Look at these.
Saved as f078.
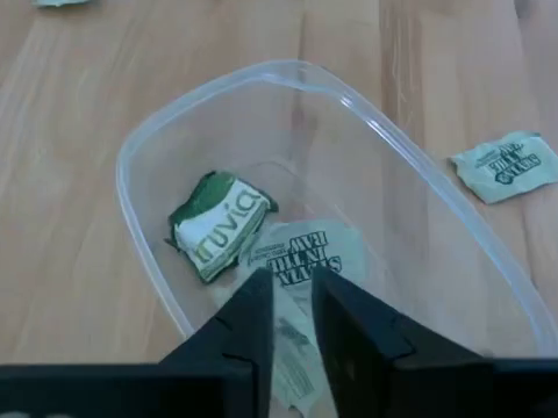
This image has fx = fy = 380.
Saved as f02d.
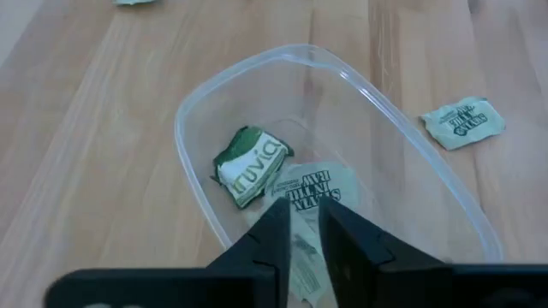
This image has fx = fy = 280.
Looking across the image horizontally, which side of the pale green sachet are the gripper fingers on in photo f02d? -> left
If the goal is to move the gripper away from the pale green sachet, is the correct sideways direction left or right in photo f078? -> left
